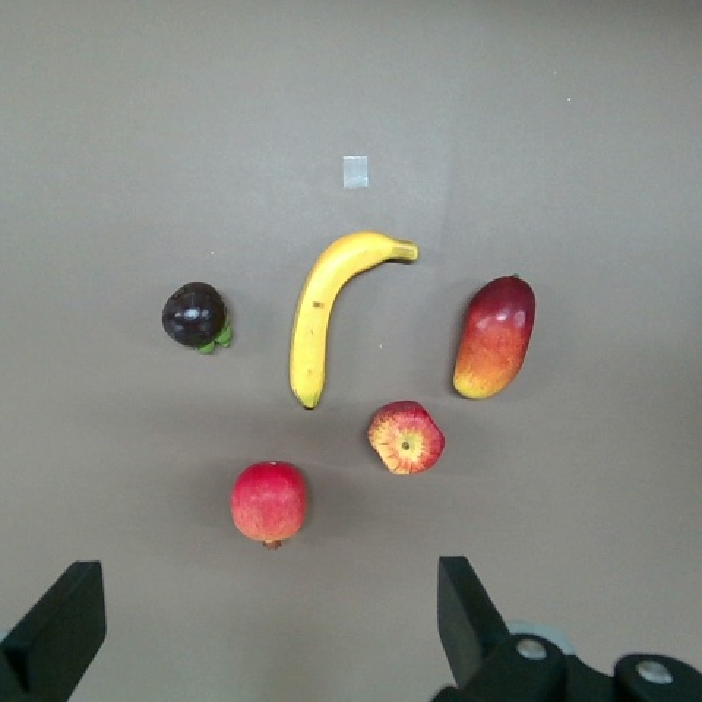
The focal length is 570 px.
Given the gripper's current pointing direction, how far ahead of the fingertips is the banana in centimetres?
Answer:
Along where the gripper points, the separation between its tips and the banana is 38.4cm.
vertical offset, wrist-cam image, gripper line to the banana
Use centimetres.
Answer:
In gripper coordinates, the vertical delta from the gripper's pointing axis to the banana is 7.3cm up.
Given the gripper's current pointing direction, how far ahead of the fingertips is the apple in centimetres?
Answer:
The apple lies ahead of the gripper tips, along the gripper axis, by 36.2cm.
Where does the apple sit laterally compared with the fingertips in centimetres?
Answer:
In the left-right direction, the apple is displaced from the claw by 10.0cm right.
